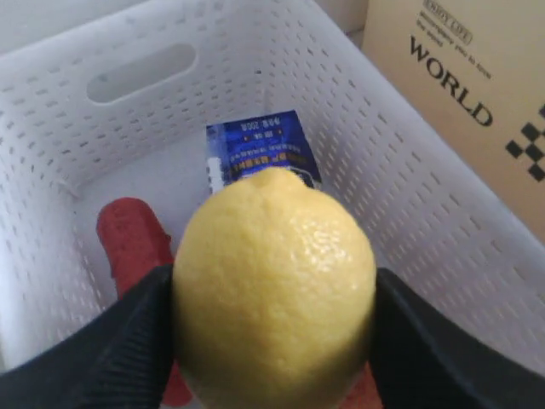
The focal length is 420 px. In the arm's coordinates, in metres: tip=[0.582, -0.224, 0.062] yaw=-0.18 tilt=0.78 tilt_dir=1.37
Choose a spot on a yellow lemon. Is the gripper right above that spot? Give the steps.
Yellow lemon: at (275, 272)
Going straight down, the gripper lands at: (276, 297)
Offset right in the image ~ -0.001 m
Offset up in the image ~ 0.000 m
Image right, in the arm's axes = (cos(yaw), sin(yaw)) = (cos(-0.18), sin(-0.18)) = (0.984, -0.179)
Image up, in the arm's axes = (-sin(yaw), cos(yaw)) = (0.179, 0.984)
Move = offset right * image right + offset up * image up = -0.001 * (0.984, -0.179) + 0.000 * (0.179, 0.984) = (-0.001, 0.000) m
New position = tip + move = (0.582, -0.224) + (-0.001, 0.000) = (0.581, -0.224) m
Length of the move = sqrt((-0.001)**2 + 0.000**2) = 0.001 m
Lined up (within 0.02 m)? 0.001 < 0.02, so yes
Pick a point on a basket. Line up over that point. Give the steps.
Basket: at (108, 102)
Going straight down, the gripper lands at: (276, 297)
Offset right in the image ~ -0.078 m
Offset up in the image ~ 0.099 m
Image right, in the arm's axes = (cos(yaw), sin(yaw)) = (cos(-0.18), sin(-0.18)) = (0.984, -0.179)
Image up, in the arm's axes = (-sin(yaw), cos(yaw)) = (0.179, 0.984)
Move = offset right * image right + offset up * image up = -0.078 * (0.984, -0.179) + 0.099 * (0.179, 0.984) = (-0.059, 0.111) m
New position = tip + move = (0.582, -0.224) + (-0.059, 0.111) = (0.523, -0.113) m
Length of the move = sqrt((-0.059)**2 + 0.111**2) = 0.126 m
Lined up already (within 0.02 m)? 0.126 >= 0.02, so no
